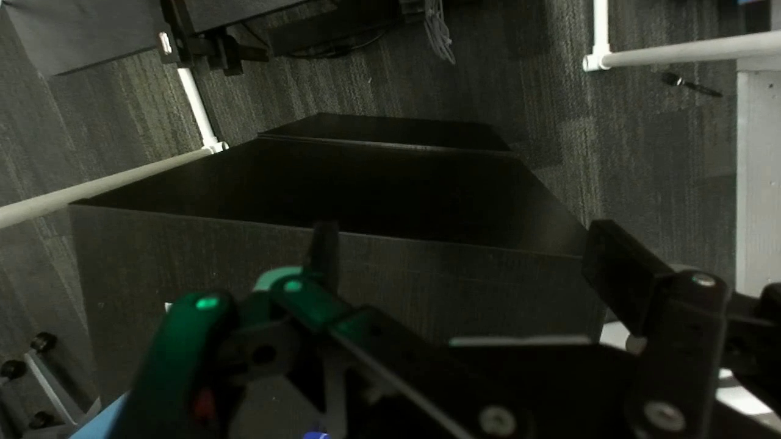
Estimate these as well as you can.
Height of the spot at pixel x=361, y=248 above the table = 0cm
